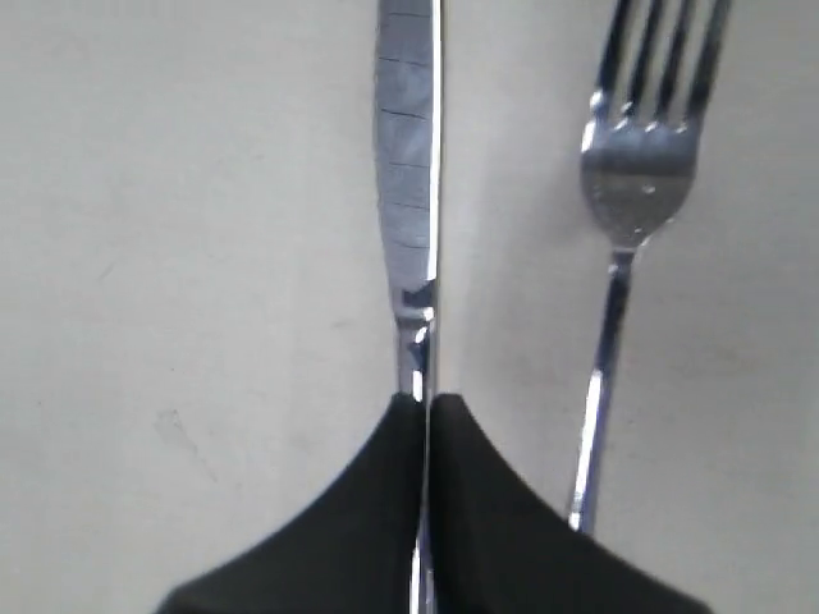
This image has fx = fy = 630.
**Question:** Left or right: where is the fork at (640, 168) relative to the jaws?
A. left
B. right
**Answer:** B.

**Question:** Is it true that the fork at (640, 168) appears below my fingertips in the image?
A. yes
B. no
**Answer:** B.

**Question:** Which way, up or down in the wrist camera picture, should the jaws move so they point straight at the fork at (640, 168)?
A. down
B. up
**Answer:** B.

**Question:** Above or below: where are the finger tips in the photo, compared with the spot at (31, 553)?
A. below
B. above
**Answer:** B.

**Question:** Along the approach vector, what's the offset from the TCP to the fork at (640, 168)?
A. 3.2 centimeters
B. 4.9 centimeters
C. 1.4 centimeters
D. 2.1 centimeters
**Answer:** B.

